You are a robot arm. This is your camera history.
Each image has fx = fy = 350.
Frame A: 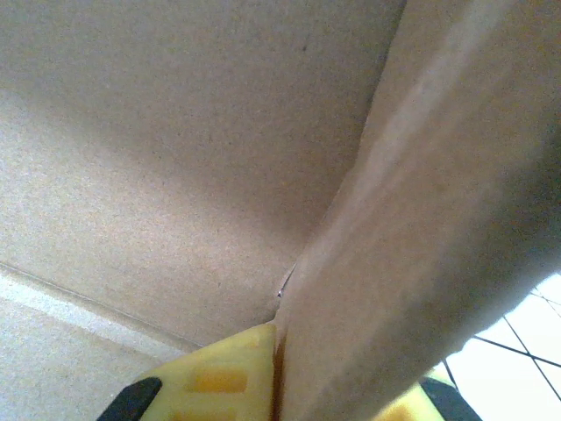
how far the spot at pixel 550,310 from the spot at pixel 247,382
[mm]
around 418 mm
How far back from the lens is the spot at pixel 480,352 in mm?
around 246 mm
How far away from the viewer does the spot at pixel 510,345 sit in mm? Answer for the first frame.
around 270 mm
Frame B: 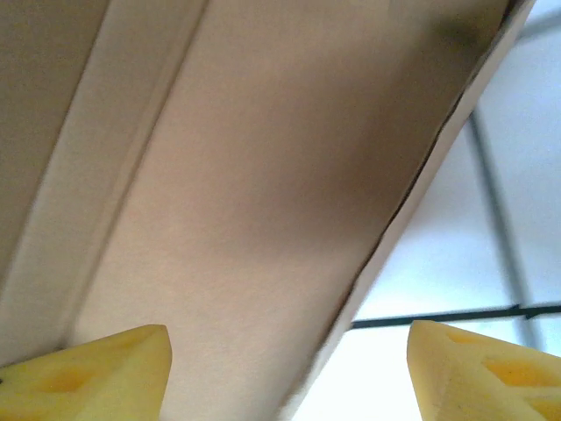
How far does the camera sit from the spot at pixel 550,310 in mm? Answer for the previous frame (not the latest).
around 358 mm
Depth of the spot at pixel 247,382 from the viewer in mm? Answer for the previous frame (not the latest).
around 64 mm
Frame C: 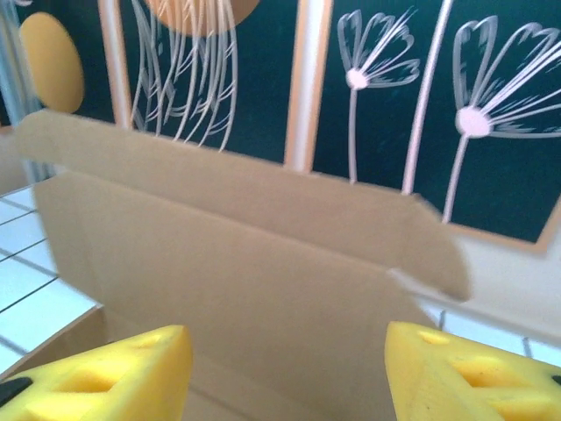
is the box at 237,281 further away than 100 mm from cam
yes
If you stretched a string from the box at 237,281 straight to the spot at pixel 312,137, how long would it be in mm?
around 304 mm
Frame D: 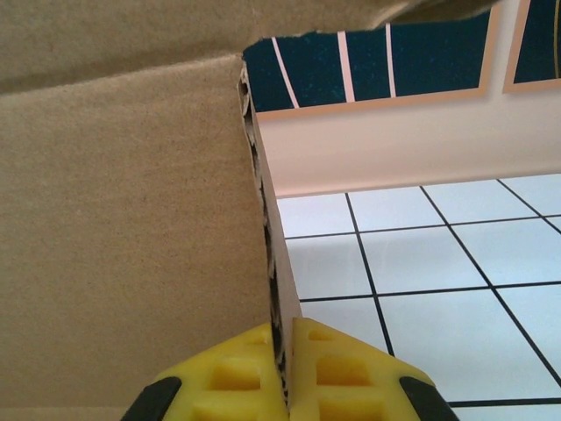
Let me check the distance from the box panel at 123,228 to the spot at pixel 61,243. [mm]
around 22 mm
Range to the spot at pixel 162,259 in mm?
around 105 mm
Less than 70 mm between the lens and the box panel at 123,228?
no
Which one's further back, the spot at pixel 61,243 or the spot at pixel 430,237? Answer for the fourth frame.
the spot at pixel 430,237
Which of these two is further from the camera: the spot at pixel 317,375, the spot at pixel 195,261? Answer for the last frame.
the spot at pixel 195,261
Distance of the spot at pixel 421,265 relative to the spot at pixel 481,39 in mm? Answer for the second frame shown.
around 92 mm
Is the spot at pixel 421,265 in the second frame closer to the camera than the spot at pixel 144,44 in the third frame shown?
yes
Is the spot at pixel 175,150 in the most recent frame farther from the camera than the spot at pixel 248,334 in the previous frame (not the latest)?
no
